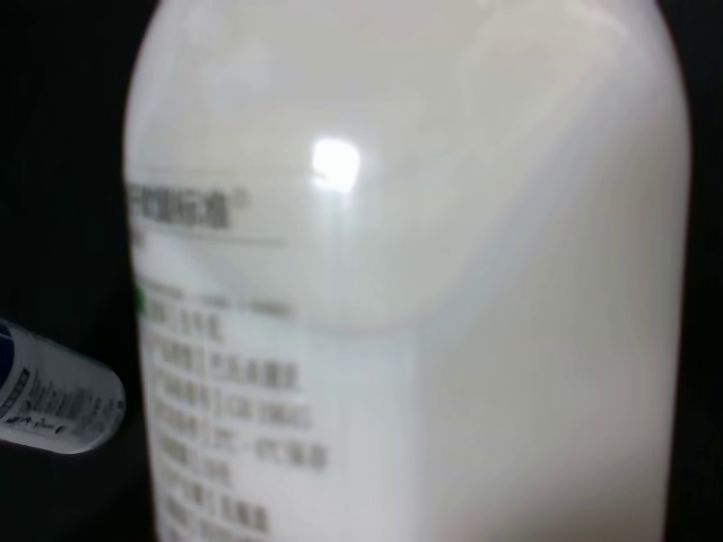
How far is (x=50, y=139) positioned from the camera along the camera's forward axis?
458 mm

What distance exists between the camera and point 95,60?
0.478 metres

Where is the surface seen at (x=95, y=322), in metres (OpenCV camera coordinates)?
(-0.155, 0.032, 0.406)

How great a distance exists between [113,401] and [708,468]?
0.293 meters

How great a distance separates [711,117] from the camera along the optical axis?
388 millimetres

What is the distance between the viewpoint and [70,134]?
0.457 m

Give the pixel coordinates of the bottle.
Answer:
[430,283]

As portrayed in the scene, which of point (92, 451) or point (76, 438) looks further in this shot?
point (92, 451)

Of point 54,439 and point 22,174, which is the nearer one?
point 54,439

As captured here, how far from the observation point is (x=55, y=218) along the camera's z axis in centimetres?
43.6

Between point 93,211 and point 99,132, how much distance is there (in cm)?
5.7

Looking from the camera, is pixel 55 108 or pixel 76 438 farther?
pixel 55 108

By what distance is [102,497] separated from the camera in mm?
369

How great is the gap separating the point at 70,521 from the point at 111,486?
27 millimetres

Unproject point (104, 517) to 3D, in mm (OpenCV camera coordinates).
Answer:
(-135, 132, 365)

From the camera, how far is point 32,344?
0.293m

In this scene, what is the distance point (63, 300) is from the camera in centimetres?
41.4
